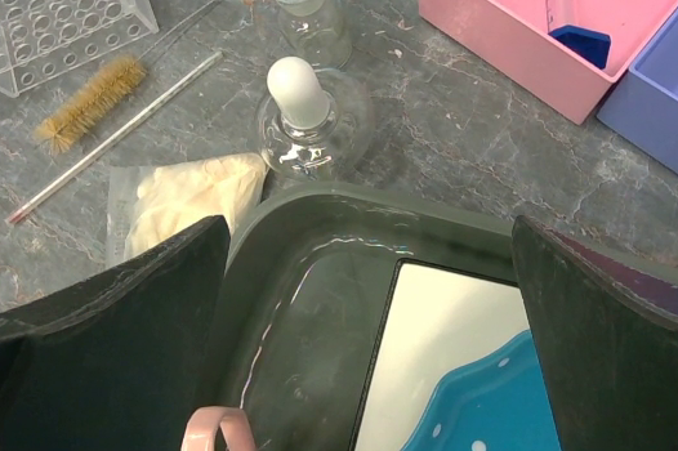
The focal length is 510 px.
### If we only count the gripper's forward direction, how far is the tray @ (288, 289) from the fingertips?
7.0 cm.

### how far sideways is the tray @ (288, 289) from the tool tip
5.5 cm left.

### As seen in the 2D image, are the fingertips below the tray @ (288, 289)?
No.

